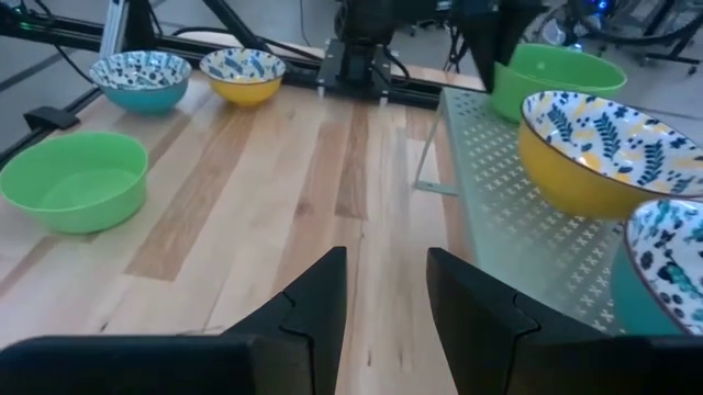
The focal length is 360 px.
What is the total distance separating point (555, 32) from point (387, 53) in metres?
3.571

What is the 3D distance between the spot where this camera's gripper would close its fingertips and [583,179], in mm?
155

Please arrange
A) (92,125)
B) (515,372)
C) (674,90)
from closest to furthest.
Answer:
1. (515,372)
2. (92,125)
3. (674,90)

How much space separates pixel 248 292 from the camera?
0.321 metres

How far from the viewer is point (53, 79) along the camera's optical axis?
204.0cm

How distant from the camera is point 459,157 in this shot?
11.16 inches

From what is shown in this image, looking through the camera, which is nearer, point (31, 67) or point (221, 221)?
point (221, 221)

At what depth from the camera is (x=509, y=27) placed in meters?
0.305

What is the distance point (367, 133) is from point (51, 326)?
41.8 centimetres

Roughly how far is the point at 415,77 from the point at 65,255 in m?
0.605

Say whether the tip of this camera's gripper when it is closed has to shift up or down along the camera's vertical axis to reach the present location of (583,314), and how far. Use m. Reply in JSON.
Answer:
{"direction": "down", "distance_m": 0.042}

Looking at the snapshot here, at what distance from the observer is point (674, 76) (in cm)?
344.4

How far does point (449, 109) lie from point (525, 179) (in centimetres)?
10.5

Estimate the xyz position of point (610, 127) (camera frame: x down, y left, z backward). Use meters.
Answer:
(-0.056, -0.195, -0.270)

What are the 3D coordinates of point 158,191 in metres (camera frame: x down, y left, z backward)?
(-0.011, 0.217, -0.395)

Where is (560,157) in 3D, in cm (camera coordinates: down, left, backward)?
(-2.6, -11.9, -20.5)

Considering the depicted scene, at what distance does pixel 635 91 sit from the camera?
3029 millimetres

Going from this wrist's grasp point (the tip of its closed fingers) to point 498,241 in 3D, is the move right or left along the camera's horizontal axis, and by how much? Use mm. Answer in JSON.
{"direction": "right", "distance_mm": 77}

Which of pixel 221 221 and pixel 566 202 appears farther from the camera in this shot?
pixel 221 221

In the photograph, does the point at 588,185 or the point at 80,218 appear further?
the point at 80,218

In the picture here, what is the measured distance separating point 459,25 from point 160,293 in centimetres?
34.7

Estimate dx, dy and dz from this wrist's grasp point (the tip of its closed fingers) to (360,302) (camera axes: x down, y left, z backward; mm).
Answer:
(74, 5, -221)

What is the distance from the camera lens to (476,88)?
0.703 metres

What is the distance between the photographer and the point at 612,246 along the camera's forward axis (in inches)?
9.12

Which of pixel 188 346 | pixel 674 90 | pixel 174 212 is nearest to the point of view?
pixel 188 346

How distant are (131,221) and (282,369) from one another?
0.383m

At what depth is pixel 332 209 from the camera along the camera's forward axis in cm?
41.3
